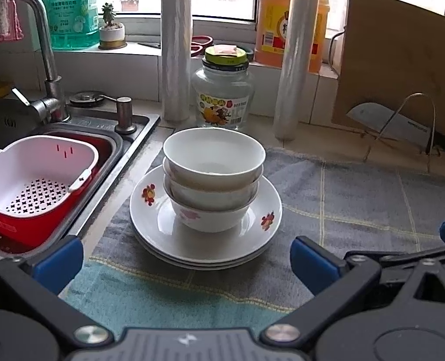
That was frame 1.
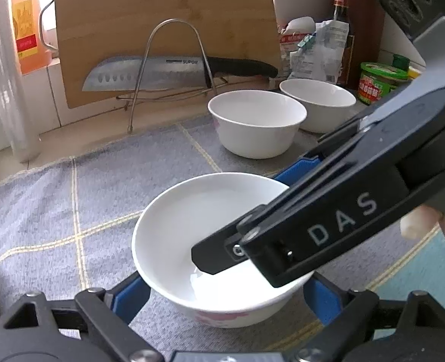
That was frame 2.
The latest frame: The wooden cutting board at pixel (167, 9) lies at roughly 36 cm from the camera.
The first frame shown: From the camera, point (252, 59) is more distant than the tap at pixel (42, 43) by 14 cm.
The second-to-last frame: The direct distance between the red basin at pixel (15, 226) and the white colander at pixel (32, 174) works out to 19 cm.
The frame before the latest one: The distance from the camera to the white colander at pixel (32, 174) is 55 cm.
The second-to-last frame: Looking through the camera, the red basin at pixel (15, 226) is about 39 cm away.
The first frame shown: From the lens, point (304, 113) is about 66 cm away.
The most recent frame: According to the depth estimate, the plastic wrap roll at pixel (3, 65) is 26 cm from the camera.
